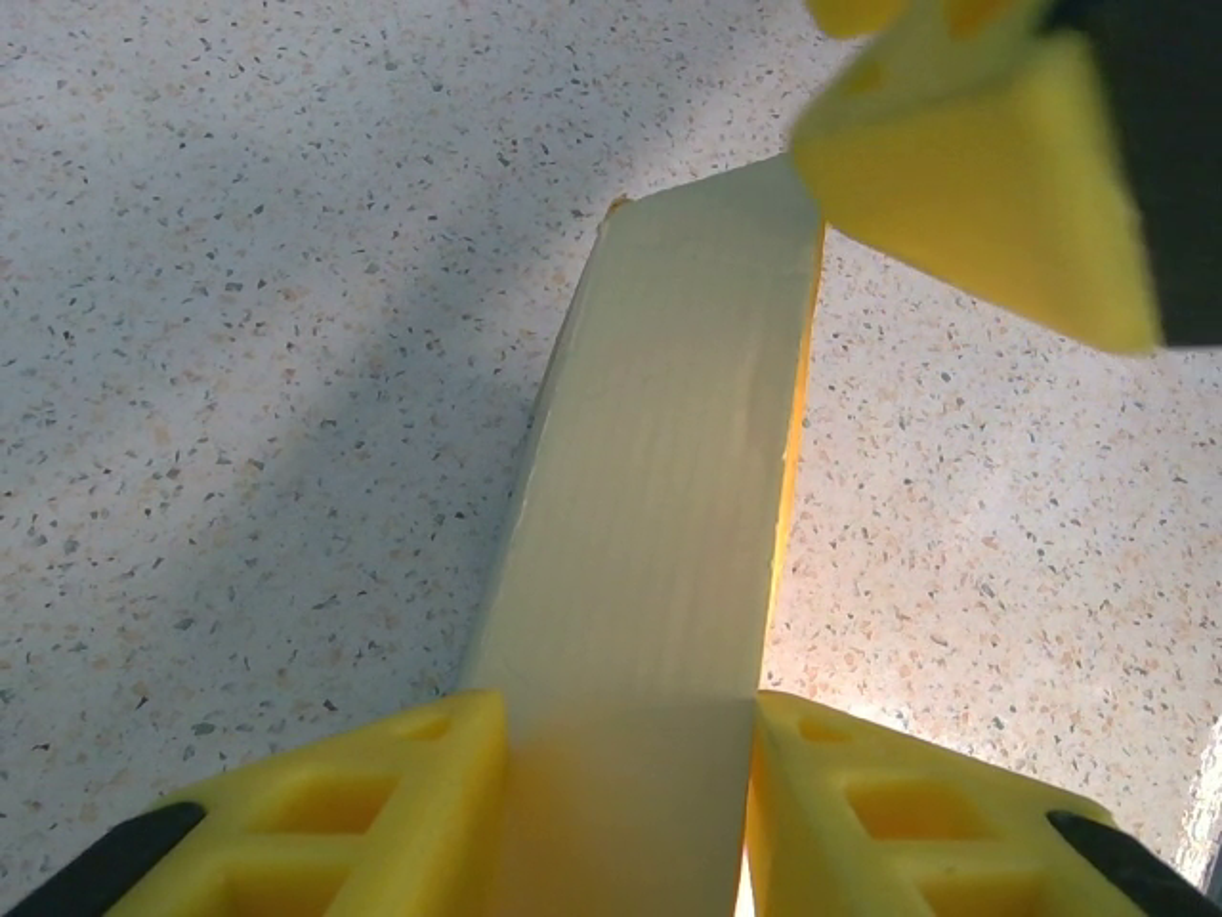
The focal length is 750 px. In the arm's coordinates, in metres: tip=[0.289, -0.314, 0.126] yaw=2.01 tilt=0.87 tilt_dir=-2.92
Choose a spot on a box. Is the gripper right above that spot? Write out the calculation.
Box: at (659, 480)
Spot straight below the gripper: (621, 730)
Gap right in the image ≈ 0.004 m
Gap up in the image ≈ 0.032 m
Image right, in the arm's axes = (cos(yaw), sin(yaw)) = (cos(2.01), sin(2.01)) = (-0.425, 0.905)
Image up, in the arm's axes = (-sin(yaw), cos(yaw)) = (-0.905, -0.425)
Move = gap right · image right + gap up · image up = 0.004 · (-0.425, 0.905) + 0.032 · (-0.905, -0.425) = (-0.031, -0.010) m
New position = tip + move = (0.289, -0.314) + (-0.031, -0.010) = (0.258, -0.324) m
Length of the move = √((-0.031)² + (-0.010)²) = 0.033 m
Lined up (within 0.02 m)? 0.033 ≥ 0.02, so no
